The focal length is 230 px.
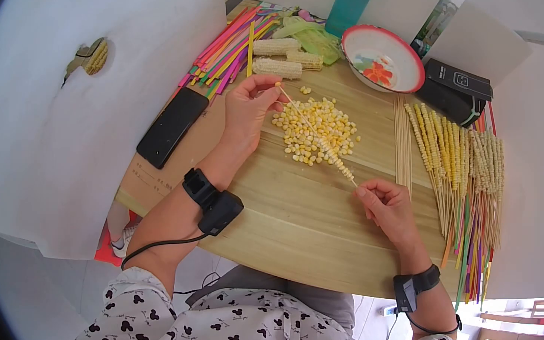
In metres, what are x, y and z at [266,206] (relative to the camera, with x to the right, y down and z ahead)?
(-0.010, 0.058, 0.369)

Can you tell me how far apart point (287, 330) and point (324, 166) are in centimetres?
28.2

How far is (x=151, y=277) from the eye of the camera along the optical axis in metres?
0.251

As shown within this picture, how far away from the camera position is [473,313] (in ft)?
2.710

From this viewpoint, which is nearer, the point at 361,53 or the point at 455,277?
the point at 455,277

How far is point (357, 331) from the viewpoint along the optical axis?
899 millimetres

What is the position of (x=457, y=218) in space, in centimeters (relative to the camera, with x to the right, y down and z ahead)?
(37.6, 10.9, 35.0)

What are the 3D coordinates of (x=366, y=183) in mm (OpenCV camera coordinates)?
(147, 22, 337)

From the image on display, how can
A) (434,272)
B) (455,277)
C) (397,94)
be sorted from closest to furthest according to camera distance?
1. (434,272)
2. (455,277)
3. (397,94)

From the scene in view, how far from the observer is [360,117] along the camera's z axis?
43.2 cm

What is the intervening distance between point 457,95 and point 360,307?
1.044 metres

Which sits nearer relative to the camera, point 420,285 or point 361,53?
point 420,285

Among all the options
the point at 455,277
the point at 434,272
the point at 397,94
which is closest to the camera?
the point at 434,272

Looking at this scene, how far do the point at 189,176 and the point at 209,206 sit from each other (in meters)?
0.052

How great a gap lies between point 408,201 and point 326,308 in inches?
11.77

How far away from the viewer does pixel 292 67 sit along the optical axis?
43.1 centimetres

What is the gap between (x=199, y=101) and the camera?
43.2cm

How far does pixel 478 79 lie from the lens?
0.357m

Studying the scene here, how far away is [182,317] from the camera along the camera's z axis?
236mm

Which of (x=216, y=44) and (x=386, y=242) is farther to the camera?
(x=216, y=44)

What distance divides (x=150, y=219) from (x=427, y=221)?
19.46 inches

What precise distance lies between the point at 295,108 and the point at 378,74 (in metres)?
0.237

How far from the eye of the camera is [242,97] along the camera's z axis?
331 millimetres
